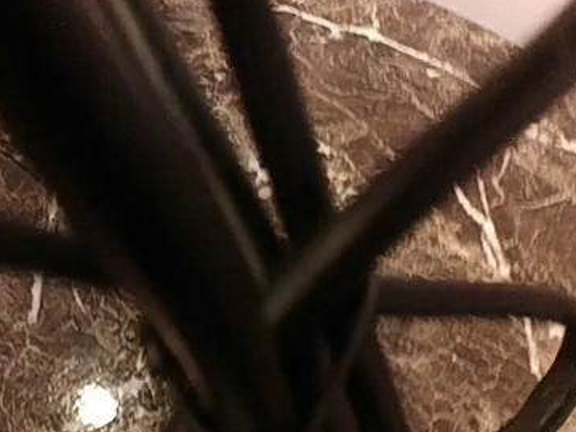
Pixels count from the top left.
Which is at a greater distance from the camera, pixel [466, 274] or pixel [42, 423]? Looks like pixel [466, 274].
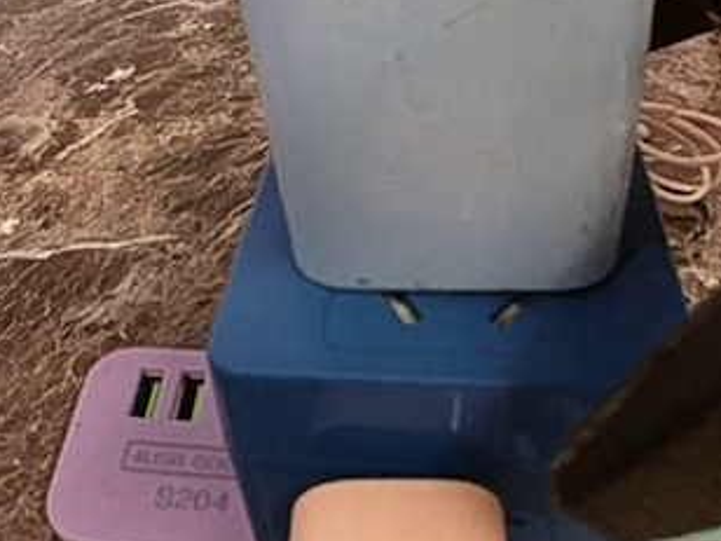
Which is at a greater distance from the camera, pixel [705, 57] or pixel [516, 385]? Looks like pixel [705, 57].
